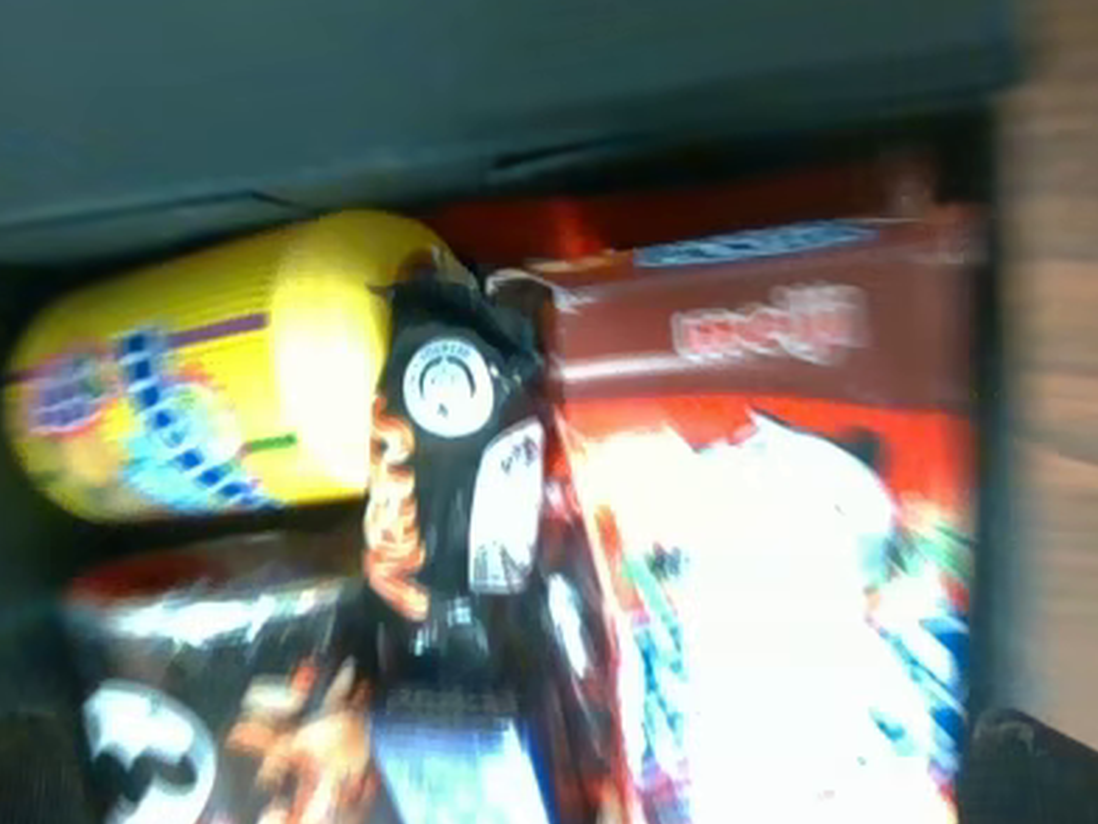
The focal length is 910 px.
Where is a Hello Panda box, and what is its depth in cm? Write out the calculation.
Pixel: (760, 351)
Edges: (606, 613), (968, 581)
Span in pixels = √((968 - 606)² + (613 - 581)²) = 363 px
True span ≈ 5.4 cm
Distance = focal length × true span / span in pixels = 910 × 5.4 / 363 = 13.5 cm
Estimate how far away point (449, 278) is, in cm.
15.6
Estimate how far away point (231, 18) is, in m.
0.16
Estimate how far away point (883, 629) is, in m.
0.13
